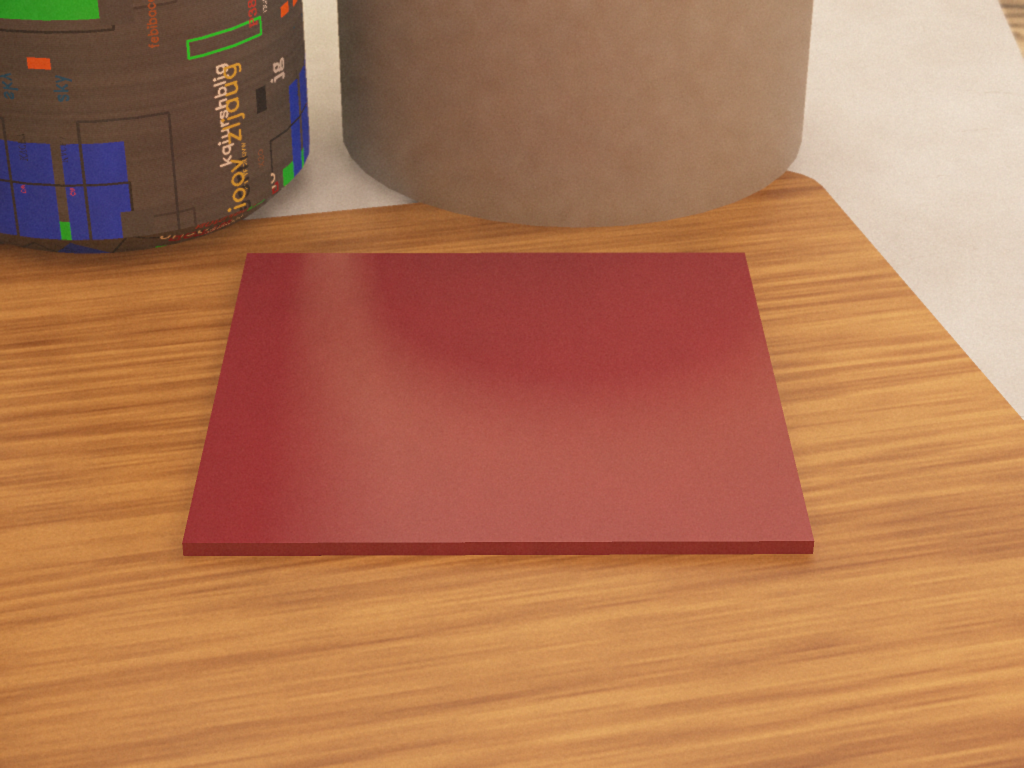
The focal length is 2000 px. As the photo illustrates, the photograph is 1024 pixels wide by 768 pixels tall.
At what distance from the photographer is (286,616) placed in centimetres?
29.0

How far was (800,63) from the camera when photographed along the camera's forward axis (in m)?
0.413

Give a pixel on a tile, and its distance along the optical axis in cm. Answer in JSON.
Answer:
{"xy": [496, 410], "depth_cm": 33.4}

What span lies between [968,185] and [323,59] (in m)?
0.156

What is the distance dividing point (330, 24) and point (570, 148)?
12.8 cm

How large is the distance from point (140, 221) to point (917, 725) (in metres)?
0.183

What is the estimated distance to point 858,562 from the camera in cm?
30.2

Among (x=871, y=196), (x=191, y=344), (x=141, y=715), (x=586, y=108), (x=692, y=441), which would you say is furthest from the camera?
(x=871, y=196)

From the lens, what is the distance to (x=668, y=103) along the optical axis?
0.388 m

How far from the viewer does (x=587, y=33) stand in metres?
0.377

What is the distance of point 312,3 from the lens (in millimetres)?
508

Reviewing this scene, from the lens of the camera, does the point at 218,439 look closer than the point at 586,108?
Yes

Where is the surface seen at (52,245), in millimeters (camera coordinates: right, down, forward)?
(-88, -27, 384)

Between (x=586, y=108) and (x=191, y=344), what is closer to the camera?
(x=191, y=344)

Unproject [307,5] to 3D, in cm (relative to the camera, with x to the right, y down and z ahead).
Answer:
(-5.2, -9.6, 50.7)

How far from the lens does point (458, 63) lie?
0.386 meters

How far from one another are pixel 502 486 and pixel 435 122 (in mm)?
107

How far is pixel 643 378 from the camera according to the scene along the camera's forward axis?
0.343m
